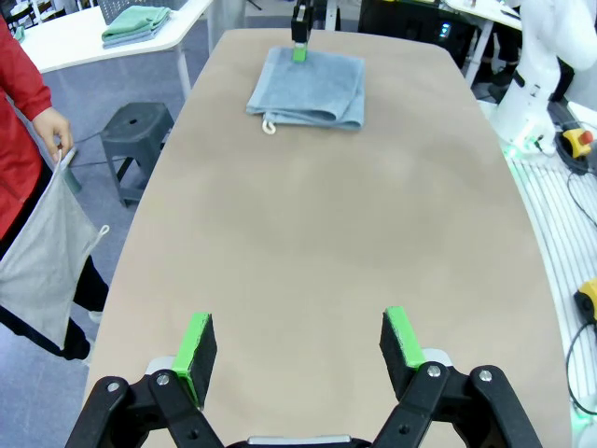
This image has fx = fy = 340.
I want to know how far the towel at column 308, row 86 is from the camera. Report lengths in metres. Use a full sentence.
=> Seen from the camera, the towel at column 308, row 86 lies at a depth of 0.562 metres.
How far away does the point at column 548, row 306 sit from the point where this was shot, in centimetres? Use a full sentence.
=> Seen from the camera, the point at column 548, row 306 lies at a depth of 37.3 centimetres.
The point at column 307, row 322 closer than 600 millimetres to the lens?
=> Yes.
